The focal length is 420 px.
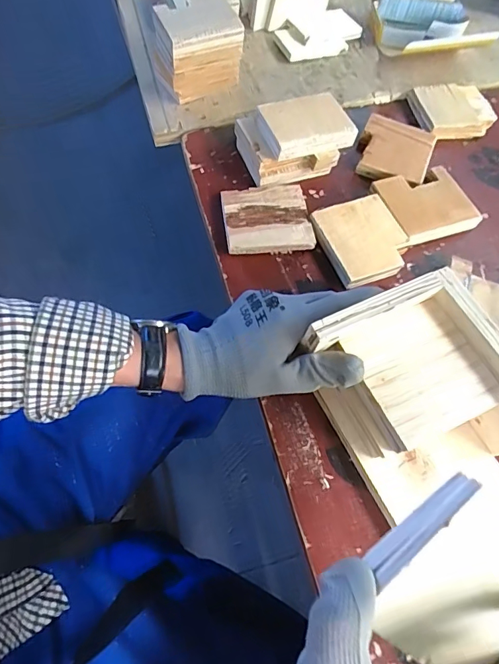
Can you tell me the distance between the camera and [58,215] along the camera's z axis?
4.225ft

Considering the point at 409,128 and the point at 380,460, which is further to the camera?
the point at 409,128

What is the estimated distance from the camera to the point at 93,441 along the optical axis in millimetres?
455

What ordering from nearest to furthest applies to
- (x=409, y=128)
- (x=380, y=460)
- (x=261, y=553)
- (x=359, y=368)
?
(x=359, y=368) → (x=380, y=460) → (x=409, y=128) → (x=261, y=553)

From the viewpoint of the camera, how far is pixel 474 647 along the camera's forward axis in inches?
9.44

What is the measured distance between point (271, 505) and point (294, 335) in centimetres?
72.8

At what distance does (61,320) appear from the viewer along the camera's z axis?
11.97 inches

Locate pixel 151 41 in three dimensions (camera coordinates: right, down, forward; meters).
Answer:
(-0.137, -0.404, 0.562)

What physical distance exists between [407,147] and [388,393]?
0.33 metres

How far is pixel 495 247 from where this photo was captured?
0.48 meters

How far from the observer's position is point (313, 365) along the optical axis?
0.33m

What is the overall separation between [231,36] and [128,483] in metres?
0.54

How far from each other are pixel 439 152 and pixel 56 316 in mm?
485

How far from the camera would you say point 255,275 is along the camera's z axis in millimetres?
444

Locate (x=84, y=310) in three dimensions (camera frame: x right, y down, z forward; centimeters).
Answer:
(-13.1, -1.7, 32.3)

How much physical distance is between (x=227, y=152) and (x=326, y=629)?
1.533 ft

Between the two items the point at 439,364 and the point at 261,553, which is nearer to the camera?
the point at 439,364

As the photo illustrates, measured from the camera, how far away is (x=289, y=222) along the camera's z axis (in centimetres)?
45.5

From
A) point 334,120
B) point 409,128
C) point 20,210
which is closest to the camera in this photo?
point 334,120

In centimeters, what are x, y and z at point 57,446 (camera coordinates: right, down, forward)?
(-19.7, 11.7, 42.4)

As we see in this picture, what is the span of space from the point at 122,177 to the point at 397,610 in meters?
1.36

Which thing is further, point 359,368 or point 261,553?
point 261,553

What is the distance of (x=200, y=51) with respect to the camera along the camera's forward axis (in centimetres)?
48.0
